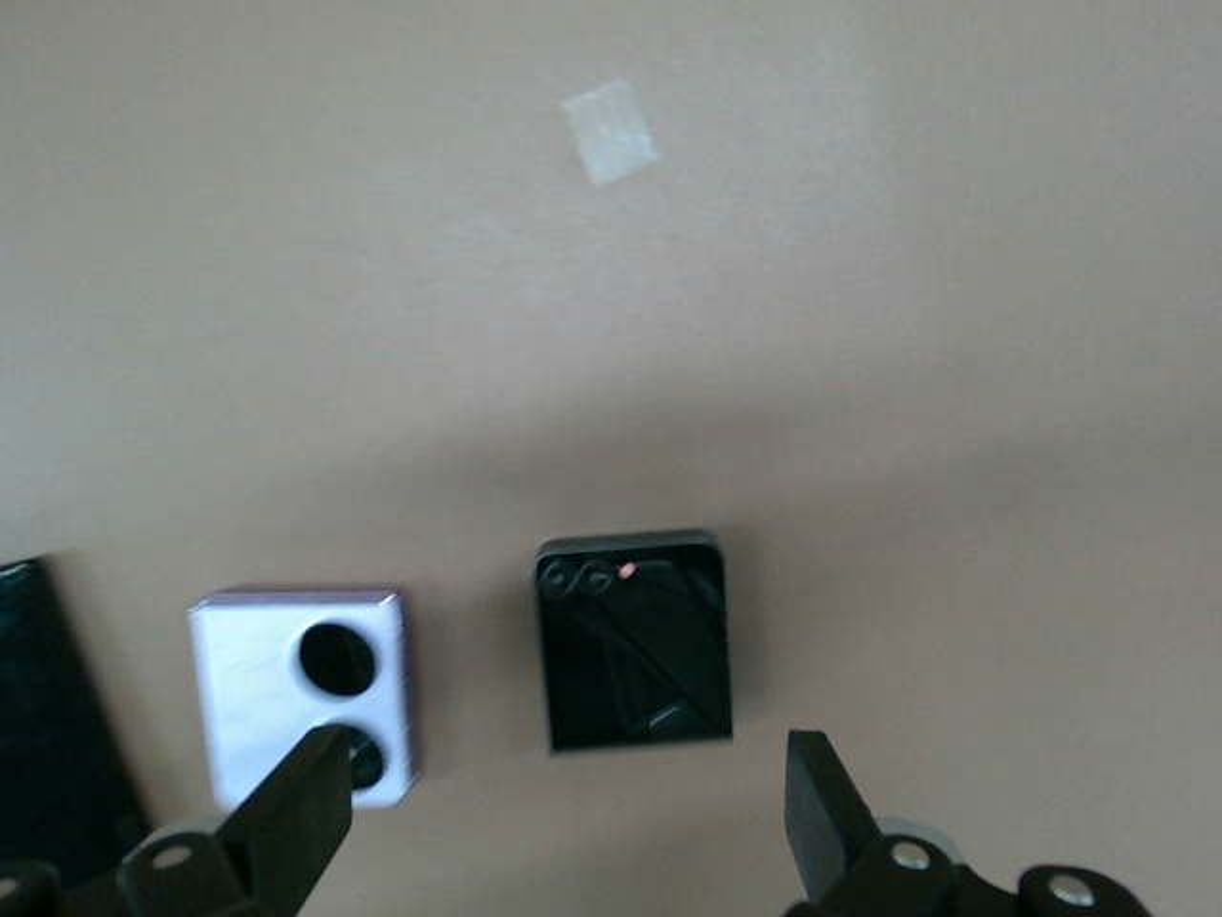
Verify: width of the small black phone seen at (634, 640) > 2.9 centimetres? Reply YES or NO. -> YES
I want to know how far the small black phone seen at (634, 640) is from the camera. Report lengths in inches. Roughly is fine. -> 11 inches
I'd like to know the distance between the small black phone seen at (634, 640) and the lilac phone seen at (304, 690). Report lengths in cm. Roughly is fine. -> 13 centimetres
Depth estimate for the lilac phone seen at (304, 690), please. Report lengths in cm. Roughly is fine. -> 28 centimetres
